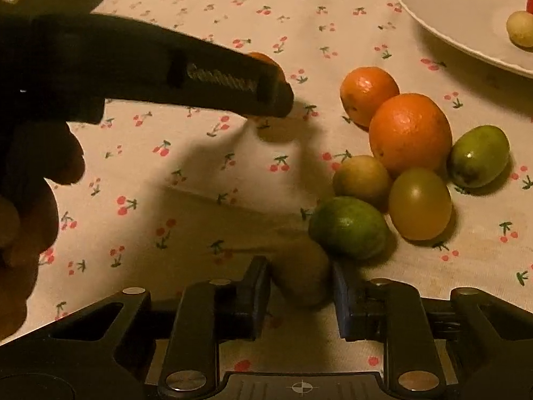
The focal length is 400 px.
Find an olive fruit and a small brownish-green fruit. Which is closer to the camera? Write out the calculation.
Olive fruit: at (420, 203), depth ≈ 16.4 cm
Small brownish-green fruit: at (306, 278), depth ≈ 12.6 cm
Depths: 12.6 < 16.4
Closer to the camera: small brownish-green fruit
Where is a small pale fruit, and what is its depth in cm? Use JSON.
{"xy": [524, 29], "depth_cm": 22.6}
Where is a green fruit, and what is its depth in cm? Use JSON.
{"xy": [348, 227], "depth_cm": 15.9}
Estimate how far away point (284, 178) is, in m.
0.211
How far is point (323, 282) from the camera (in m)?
0.128
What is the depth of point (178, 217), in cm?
20.9
